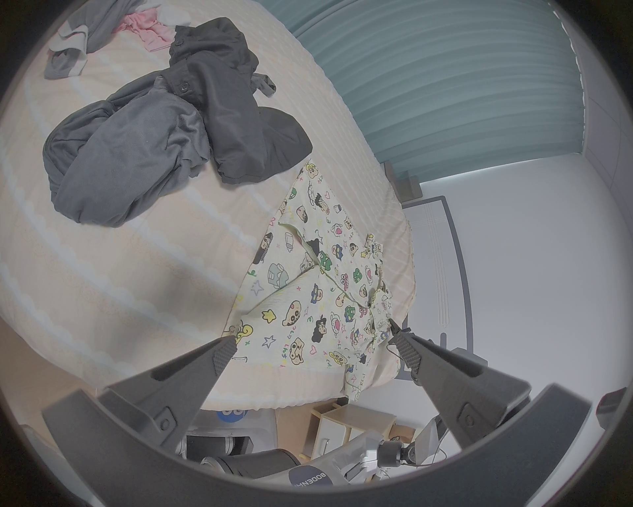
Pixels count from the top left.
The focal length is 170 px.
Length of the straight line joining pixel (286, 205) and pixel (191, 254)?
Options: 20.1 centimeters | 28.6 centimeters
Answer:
20.1 centimeters
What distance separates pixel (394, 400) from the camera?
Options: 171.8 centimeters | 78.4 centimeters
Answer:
78.4 centimeters
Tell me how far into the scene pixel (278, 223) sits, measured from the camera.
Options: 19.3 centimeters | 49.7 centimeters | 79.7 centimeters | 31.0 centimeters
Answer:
31.0 centimeters
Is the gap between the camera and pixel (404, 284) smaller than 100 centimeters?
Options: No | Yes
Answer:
Yes
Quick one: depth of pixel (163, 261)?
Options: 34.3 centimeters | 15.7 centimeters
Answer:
15.7 centimeters
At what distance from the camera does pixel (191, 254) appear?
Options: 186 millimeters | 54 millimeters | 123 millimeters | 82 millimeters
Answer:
186 millimeters
